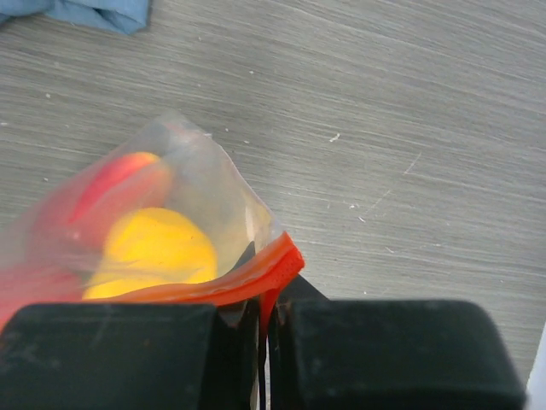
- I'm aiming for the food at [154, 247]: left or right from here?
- left
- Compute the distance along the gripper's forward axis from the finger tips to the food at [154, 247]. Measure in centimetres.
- 7 centimeters
